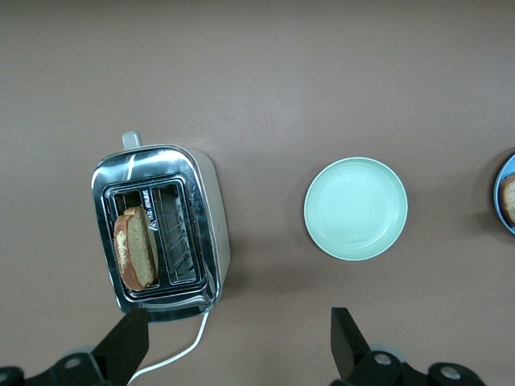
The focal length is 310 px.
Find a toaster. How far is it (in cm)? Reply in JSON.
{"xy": [169, 180], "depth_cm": 41.7}
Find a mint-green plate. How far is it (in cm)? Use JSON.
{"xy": [356, 200], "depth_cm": 60.6}
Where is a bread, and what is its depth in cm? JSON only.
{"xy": [134, 245], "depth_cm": 39.8}
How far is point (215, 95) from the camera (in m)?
0.588
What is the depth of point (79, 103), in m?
0.586
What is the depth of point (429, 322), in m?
0.639
